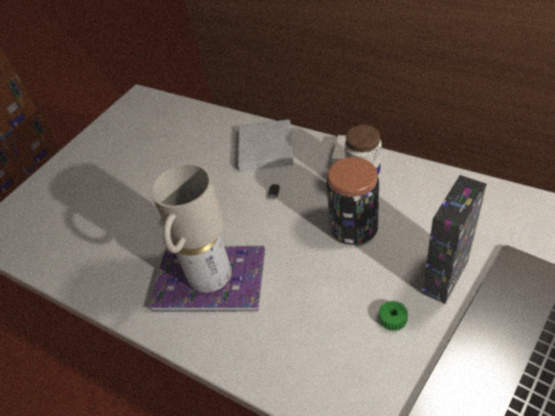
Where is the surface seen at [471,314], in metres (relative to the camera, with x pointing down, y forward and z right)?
(0.156, 0.762, 0.285)

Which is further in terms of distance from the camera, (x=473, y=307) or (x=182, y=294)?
(x=182, y=294)

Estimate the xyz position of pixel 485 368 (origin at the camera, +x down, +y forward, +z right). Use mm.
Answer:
(219, 706, 283)

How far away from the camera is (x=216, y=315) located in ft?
2.727

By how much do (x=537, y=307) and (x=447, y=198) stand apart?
0.227m

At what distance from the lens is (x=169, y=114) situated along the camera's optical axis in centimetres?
121.2

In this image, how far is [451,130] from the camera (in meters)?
1.258

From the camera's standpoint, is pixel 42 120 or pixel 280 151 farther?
pixel 42 120

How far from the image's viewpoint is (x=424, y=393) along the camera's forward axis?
2.278 feet

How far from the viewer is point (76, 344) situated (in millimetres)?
1923

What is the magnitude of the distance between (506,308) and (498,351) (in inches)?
2.88

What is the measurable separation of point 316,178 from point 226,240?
0.219 meters

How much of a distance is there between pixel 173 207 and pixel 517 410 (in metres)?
0.519

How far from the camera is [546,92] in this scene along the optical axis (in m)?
1.069

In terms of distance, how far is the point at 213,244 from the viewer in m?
0.776

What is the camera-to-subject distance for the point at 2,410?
5.857 ft

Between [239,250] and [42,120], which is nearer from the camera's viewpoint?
[239,250]
